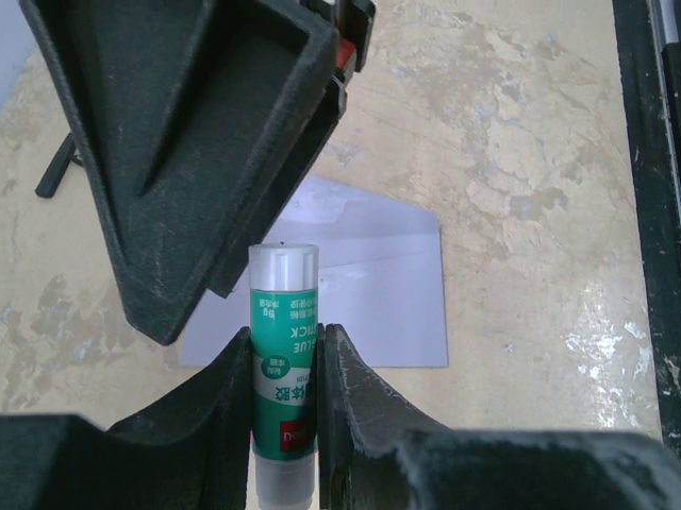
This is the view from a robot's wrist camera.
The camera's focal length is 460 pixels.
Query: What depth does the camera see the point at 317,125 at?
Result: 16.0 cm
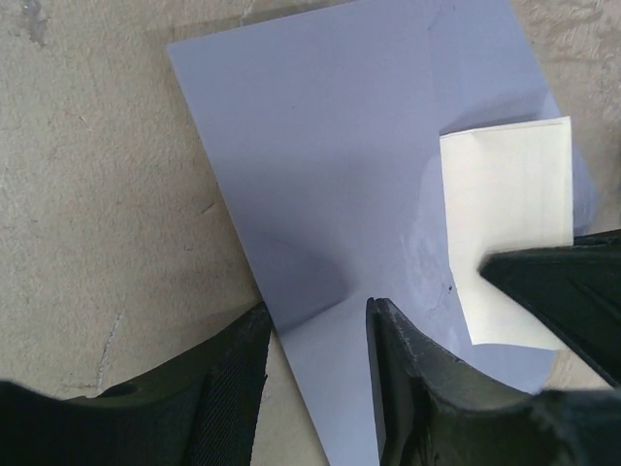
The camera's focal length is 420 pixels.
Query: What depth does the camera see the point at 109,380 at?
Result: 13.6 cm
